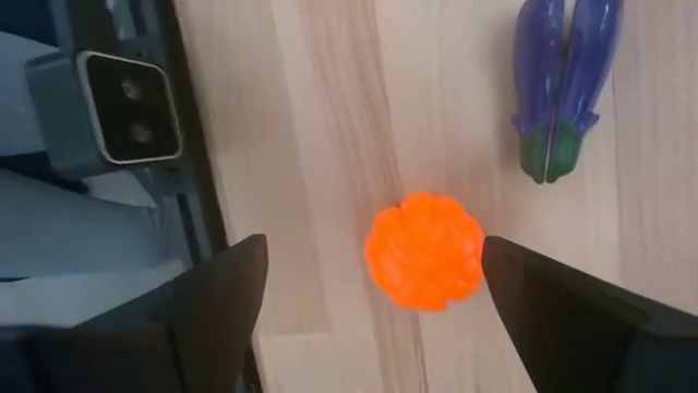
To center the purple eggplant at (x=560, y=81) on the tool axis, the gripper moves 6.6 centimeters right and 4.9 centimeters up.
The forward distance from the fingertips along the approach axis to the purple eggplant at (x=560, y=81) is 3.6 centimeters.
